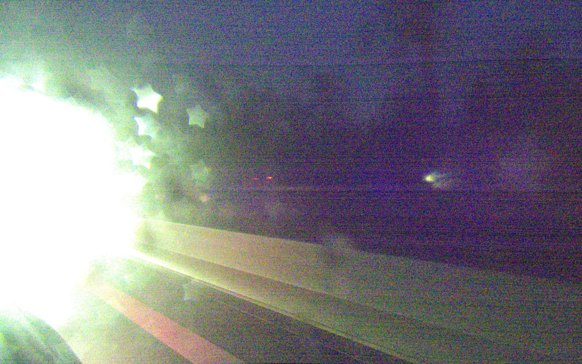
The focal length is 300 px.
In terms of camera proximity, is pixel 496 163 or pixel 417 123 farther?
pixel 417 123

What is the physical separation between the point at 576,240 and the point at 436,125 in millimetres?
32201

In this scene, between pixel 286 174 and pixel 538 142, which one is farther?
pixel 538 142

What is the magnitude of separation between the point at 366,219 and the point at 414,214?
60 centimetres

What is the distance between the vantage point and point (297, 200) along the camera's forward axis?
208 inches

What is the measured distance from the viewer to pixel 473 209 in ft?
11.3

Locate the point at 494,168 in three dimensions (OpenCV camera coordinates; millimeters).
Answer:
(18054, -1017, 26232)

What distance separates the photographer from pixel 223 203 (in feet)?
20.8

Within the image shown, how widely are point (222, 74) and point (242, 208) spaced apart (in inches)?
175

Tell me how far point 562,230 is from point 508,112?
2887cm

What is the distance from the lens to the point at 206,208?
639 cm

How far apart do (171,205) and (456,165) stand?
95.1ft

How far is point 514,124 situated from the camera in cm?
2546

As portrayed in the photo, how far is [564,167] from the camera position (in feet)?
78.5

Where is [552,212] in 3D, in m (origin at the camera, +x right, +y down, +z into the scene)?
(2.64, 0.30, 3.00)

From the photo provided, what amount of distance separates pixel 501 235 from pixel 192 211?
17.9ft

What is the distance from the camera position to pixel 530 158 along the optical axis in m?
25.4

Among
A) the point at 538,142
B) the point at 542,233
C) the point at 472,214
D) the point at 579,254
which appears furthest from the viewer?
the point at 538,142

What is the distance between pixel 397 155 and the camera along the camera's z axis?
30.7m

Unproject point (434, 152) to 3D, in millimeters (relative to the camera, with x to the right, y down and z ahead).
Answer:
(15444, -2862, 31502)

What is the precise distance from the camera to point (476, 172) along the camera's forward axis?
2787 cm

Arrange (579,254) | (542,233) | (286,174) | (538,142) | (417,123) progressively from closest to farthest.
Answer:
(579,254) → (542,233) → (286,174) → (538,142) → (417,123)

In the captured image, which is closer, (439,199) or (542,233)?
(542,233)
